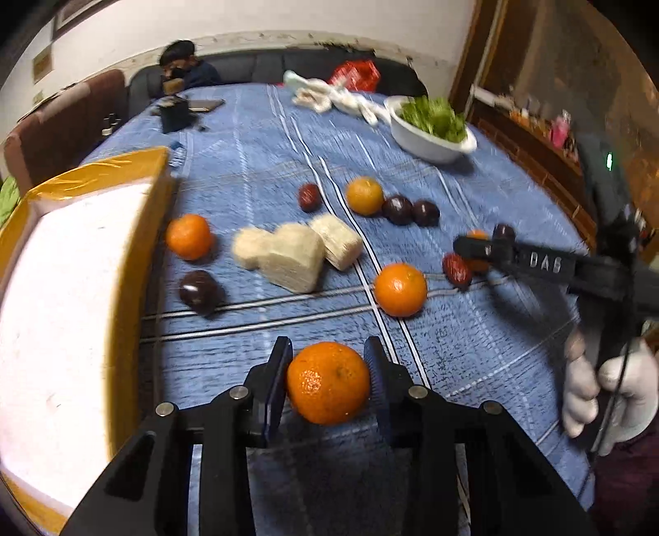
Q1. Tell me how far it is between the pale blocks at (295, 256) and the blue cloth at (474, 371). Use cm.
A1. 13.8 centimeters.

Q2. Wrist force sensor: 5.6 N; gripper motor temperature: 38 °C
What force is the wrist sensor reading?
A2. 5.6 N

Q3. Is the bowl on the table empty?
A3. No, there are green leaves in it.

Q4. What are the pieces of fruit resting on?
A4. A blue patterned tablecloth.

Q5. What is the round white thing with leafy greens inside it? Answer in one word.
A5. Bowl

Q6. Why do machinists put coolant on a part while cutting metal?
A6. It carries away heat and reduces friction, so the cutting tool lasts longer.

